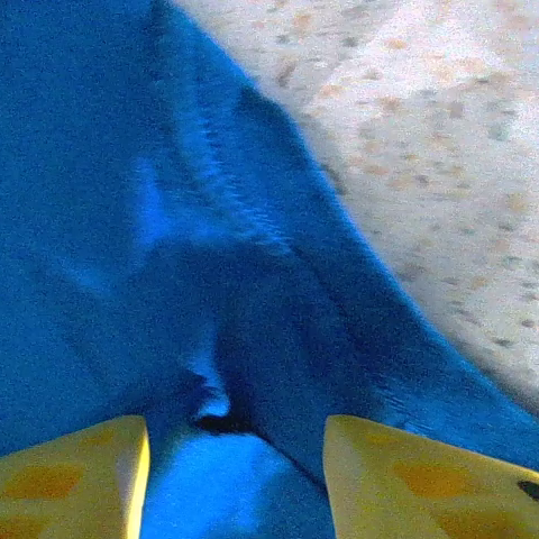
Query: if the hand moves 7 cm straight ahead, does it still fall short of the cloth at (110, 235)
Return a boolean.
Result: False
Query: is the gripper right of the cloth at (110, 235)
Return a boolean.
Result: True
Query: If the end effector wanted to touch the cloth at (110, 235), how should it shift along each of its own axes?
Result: 3.2 cm to the left, 3.0 cm up, 3.9 cm forward
